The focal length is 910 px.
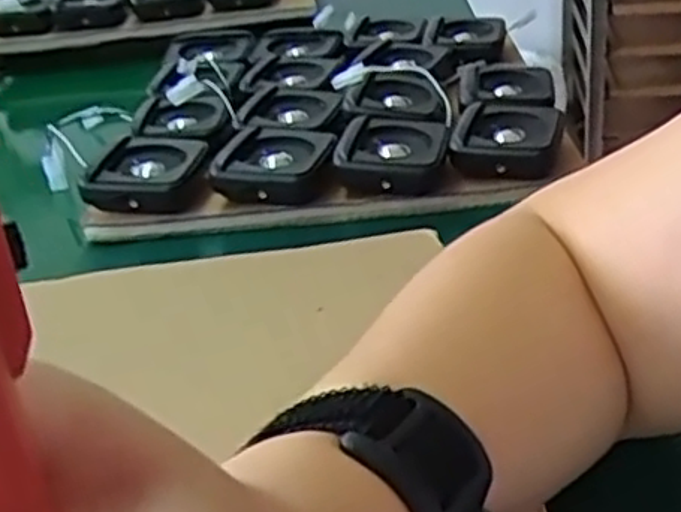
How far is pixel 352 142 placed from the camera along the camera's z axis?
55.2 centimetres

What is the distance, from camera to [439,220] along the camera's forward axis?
0.551m

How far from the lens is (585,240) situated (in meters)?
0.309

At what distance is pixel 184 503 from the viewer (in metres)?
0.138

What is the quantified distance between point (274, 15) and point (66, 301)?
1.588ft

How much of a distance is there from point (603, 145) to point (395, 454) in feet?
4.802

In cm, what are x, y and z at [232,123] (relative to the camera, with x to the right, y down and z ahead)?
(-7.4, -9.1, 63.0)

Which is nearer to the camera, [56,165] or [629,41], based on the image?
[56,165]

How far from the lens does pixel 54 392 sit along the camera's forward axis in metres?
0.145

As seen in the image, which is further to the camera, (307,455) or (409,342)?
(409,342)

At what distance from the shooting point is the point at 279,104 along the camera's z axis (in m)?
0.640

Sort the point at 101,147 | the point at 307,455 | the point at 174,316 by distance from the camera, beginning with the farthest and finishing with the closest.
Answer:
1. the point at 101,147
2. the point at 174,316
3. the point at 307,455

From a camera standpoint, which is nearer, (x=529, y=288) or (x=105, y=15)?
(x=529, y=288)

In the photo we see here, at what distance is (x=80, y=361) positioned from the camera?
0.518m

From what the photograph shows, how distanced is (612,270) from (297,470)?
0.146 meters

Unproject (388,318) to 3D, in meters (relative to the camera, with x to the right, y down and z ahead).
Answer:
(0.016, 0.020, 0.295)

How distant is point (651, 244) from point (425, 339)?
0.082m

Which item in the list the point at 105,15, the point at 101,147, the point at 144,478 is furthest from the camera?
the point at 105,15

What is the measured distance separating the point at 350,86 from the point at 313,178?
0.352 feet

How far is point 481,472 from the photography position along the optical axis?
0.225m

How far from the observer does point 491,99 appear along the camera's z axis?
1.975 feet

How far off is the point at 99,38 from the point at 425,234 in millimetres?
543

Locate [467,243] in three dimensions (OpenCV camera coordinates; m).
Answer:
(0.046, -0.005, 0.324)
